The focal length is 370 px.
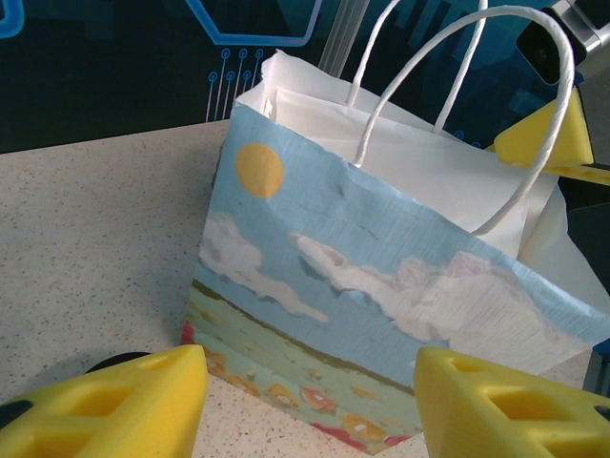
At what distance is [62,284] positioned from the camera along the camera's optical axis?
0.371 meters

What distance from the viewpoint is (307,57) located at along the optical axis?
75.1 cm

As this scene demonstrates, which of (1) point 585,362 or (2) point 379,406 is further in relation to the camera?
(1) point 585,362

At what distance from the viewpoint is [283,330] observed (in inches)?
9.61

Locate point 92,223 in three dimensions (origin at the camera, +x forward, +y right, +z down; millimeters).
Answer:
(436, -251, -6)

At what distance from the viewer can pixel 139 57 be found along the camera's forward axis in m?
0.516

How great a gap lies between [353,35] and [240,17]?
254 mm

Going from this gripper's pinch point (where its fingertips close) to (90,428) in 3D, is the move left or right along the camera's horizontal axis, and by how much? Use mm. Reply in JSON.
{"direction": "left", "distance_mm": 35}

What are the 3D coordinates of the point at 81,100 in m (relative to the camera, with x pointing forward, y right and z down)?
(0.496, -0.302, -0.173)

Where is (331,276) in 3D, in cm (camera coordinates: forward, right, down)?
(19.3, 1.4, 2.5)

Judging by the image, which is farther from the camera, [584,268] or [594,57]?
[594,57]

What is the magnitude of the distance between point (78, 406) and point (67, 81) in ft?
1.737

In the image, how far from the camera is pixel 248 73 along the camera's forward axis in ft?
2.209

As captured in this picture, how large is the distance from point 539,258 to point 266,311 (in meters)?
0.173

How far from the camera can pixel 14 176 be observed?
45.0 cm

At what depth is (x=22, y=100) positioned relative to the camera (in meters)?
0.448

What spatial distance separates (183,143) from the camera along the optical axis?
60.8 centimetres

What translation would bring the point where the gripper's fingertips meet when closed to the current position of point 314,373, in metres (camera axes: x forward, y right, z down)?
(0.175, 0.005, 0.070)

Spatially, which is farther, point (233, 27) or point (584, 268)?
point (233, 27)

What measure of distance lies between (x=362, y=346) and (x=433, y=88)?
1.947ft

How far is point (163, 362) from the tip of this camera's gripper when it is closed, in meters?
0.035

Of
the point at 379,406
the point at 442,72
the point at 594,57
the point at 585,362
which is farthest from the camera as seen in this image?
the point at 442,72

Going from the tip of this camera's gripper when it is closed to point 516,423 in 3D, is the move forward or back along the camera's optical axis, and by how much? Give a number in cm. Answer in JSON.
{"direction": "back", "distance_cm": 3.5}

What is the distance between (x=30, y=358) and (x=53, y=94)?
0.332 metres

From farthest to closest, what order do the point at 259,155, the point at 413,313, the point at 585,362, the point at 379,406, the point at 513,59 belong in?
the point at 513,59, the point at 585,362, the point at 379,406, the point at 413,313, the point at 259,155

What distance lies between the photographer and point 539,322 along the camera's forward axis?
16.9 cm

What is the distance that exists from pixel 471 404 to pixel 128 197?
0.498m
